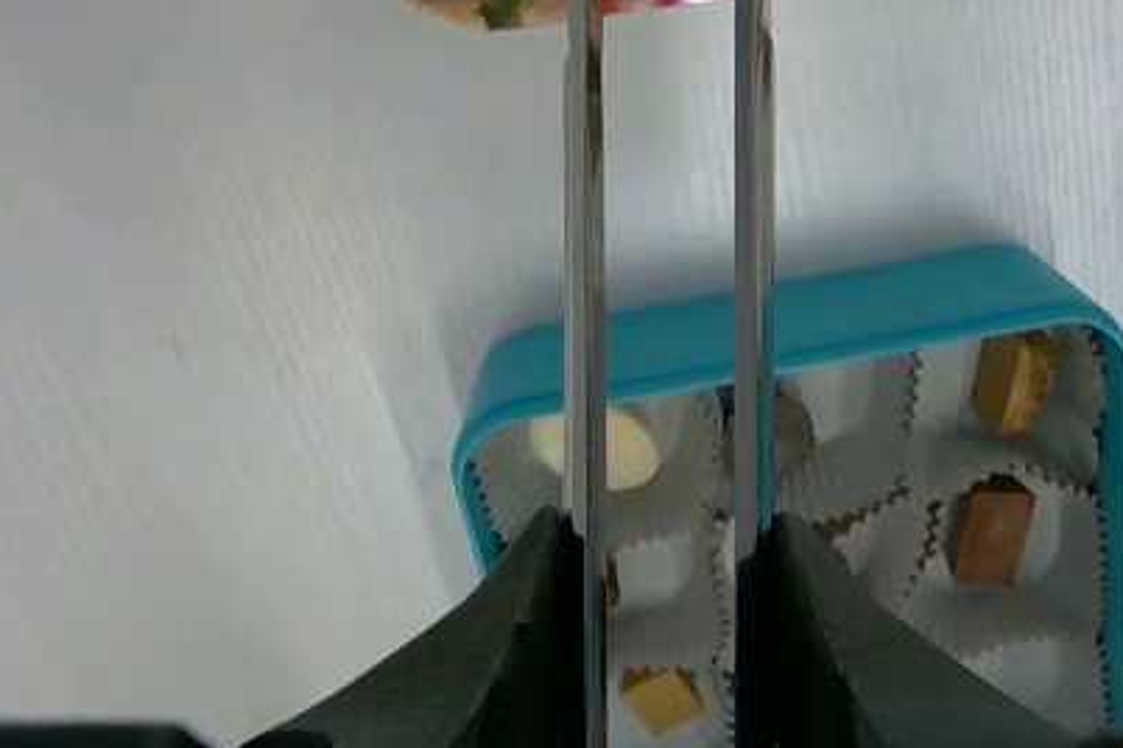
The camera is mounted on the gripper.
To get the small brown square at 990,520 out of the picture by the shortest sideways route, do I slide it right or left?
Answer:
right
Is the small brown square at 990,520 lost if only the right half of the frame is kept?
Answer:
no
